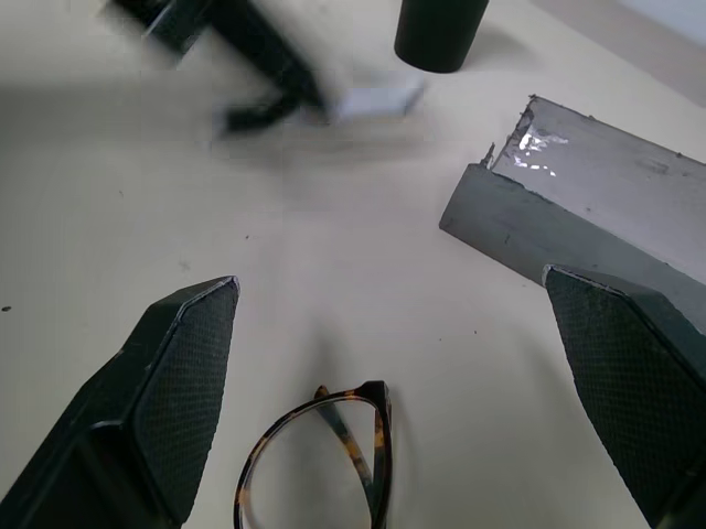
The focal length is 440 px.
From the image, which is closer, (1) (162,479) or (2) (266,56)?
(1) (162,479)

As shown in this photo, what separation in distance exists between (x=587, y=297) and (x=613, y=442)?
2.7 cm

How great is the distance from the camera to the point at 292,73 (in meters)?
0.19

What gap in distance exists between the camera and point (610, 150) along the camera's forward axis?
0.808ft

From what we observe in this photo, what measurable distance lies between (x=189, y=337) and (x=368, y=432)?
0.09m

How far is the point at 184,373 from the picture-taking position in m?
0.07

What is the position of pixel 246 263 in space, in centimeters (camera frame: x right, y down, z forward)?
(-4.2, 0.0, 18.2)

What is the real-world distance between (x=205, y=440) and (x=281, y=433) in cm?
6.4

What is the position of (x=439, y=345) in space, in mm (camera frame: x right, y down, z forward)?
(35, 32, 168)

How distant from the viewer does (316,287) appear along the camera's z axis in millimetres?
180

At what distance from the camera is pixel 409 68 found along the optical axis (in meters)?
0.34

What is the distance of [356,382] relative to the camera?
154 mm

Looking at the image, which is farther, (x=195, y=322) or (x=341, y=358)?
(x=341, y=358)

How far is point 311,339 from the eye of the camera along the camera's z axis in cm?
16.3

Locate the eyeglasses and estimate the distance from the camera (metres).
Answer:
(325, 463), 0.135 metres

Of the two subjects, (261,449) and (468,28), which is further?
(468,28)

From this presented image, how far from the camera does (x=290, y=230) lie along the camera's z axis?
199 millimetres

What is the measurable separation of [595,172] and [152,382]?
263 mm
